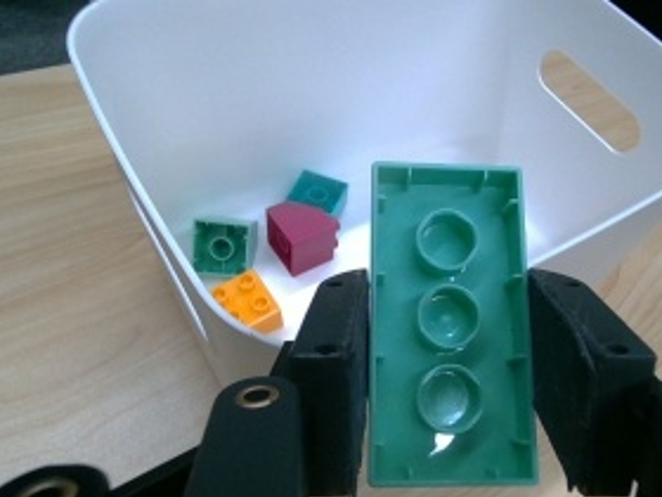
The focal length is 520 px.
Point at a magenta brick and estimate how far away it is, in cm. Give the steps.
Pixel: (301, 226)
Opposite edges: (290, 201), (317, 264)
Size in the image = √((317 − 290)² + (264 − 201)²) = 69 px
Physical size ≈ 4.1 cm
Depth = focal length × physical size ÷ size in the image = 520 × 4.1 ÷ 69 = 30.9 cm
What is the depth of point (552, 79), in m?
0.491
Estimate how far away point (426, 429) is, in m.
0.095
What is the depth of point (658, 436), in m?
0.069
